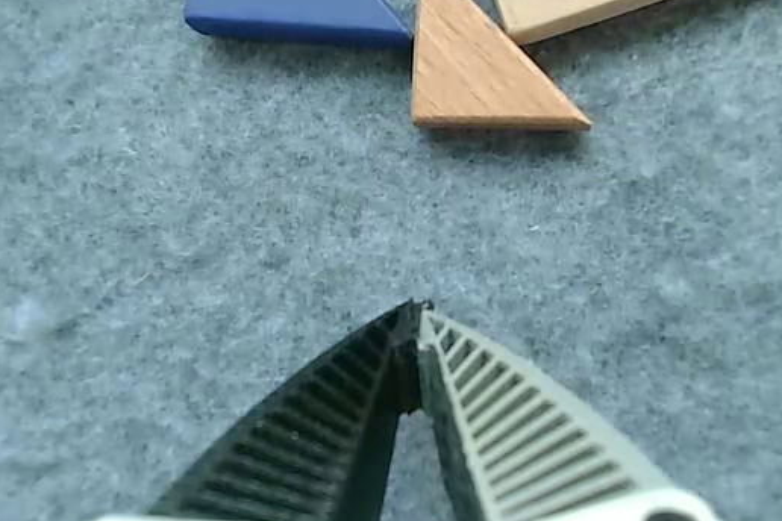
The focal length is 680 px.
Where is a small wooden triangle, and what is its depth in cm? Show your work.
Pixel: (475, 79)
Endpoints: (418, 125), (506, 38)
Apparent span = √((506 − 418)² + (125 − 38)²) = 124 px
Real span ≈ 2.3 cm
Depth = focal length × real span / apparent span = 680 × 2.3 / 124 = 12.6 cm
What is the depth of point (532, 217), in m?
0.14
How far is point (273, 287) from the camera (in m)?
0.14
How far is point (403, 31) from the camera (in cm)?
13.3
